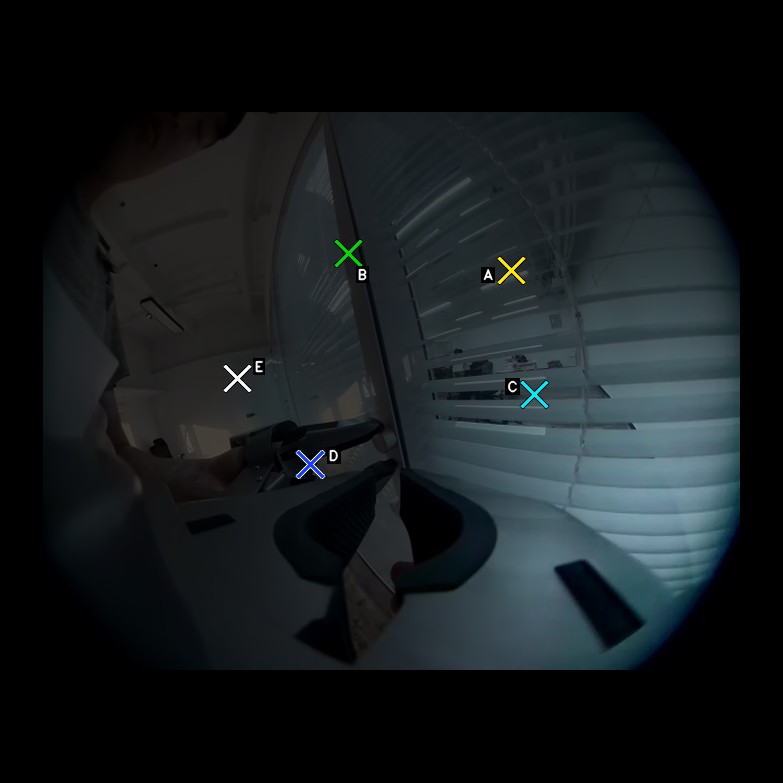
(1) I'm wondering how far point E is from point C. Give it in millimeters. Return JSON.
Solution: {"value_mm": 4392}
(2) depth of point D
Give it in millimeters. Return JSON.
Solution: {"value_mm": 147}
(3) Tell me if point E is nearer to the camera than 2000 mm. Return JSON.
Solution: {"value": false}
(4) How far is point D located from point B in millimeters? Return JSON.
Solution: {"value_mm": 270}
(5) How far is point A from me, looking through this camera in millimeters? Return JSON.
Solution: {"value_mm": 88}
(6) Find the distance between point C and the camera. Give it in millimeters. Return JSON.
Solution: {"value_mm": 101}
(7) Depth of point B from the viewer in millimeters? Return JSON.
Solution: {"value_mm": 185}
